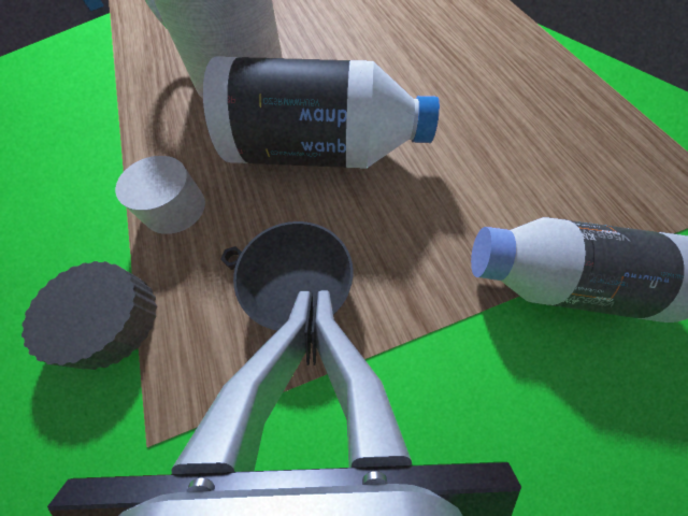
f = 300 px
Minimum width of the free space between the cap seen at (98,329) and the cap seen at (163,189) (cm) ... 3.4
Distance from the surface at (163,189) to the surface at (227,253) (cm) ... 5.6
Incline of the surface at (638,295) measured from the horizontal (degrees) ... 55
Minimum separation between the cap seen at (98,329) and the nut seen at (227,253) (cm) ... 4.6
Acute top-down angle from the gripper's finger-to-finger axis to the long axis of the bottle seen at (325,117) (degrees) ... 5
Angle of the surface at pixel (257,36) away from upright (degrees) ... 0
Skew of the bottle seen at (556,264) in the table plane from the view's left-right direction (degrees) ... 9
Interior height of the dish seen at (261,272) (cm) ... 1.7
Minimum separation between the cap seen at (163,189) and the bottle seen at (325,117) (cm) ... 2.3
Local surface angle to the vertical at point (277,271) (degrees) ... 90
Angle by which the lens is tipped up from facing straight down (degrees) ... 26
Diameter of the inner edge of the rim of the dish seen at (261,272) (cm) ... 6.6
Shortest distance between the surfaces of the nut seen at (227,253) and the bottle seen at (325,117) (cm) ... 6.3
